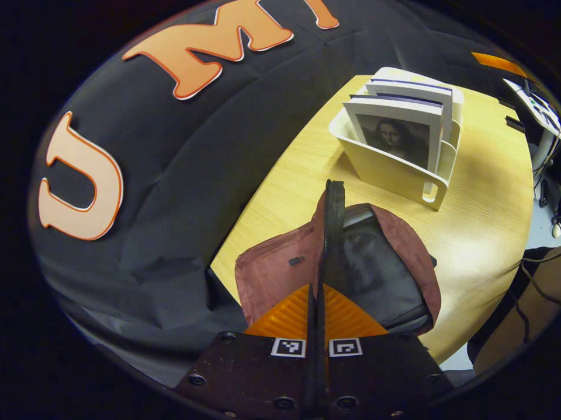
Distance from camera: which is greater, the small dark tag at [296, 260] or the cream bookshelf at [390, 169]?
I think the small dark tag.
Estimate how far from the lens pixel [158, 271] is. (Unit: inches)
Maybe 17.8 in.
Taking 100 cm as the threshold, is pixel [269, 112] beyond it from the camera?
no
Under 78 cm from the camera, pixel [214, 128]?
yes
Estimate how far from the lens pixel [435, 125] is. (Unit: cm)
16.0 cm or so.
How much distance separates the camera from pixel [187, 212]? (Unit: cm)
Depth: 44.9 cm.
